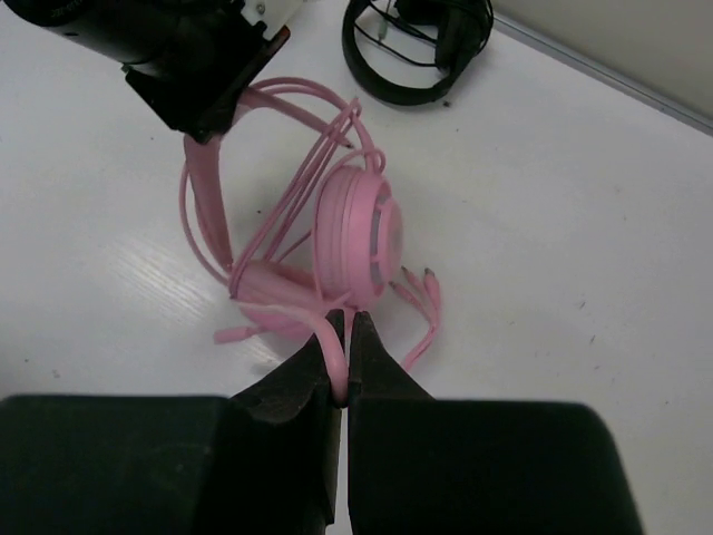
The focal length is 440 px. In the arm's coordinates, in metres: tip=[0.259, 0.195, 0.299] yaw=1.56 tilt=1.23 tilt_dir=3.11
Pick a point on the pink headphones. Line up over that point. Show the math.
Pink headphones: at (354, 233)
Where the gripper would land: (342, 389)
Gap right in the picture ≈ 0.005 m
Gap up in the picture ≈ 0.089 m
Picture right, in the arm's axes = (cos(yaw), sin(yaw)) = (cos(1.56), sin(1.56)) = (0.011, 1.000)
Picture up, in the arm's axes = (-sin(yaw), cos(yaw)) = (-1.000, 0.011)
Move = gap right × picture right + gap up × picture up = 0.005 × (0.011, 1.000) + 0.089 × (-1.000, 0.011) = (-0.089, 0.006) m
Target = tip + move = (0.259, 0.195) + (-0.089, 0.006) = (0.170, 0.201) m
Length of the move = √((-0.089)² + 0.006²) = 0.089 m
Lined up to begin with (within 0.02 m)? 0.089 ≥ 0.02, so no
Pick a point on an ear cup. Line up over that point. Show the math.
Ear cup: at (269, 283)
Where the gripper would land: (342, 389)
Gap right in the picture ≈ -0.060 m
Gap up in the picture ≈ 0.070 m
Picture right, in the arm's axes = (cos(yaw), sin(yaw)) = (cos(1.56), sin(1.56)) = (0.011, 1.000)
Picture up, in the arm's axes = (-sin(yaw), cos(yaw)) = (-1.000, 0.011)
Move = gap right × picture right + gap up × picture up = -0.060 × (0.011, 1.000) + 0.070 × (-1.000, 0.011) = (-0.071, -0.059) m
Target = tip + move = (0.259, 0.195) + (-0.071, -0.059) = (0.188, 0.136) m
Length of the move = √((-0.071)² + (-0.059)²) = 0.092 m
Lined up to begin with (within 0.02 m)? 0.092 ≥ 0.02, so no
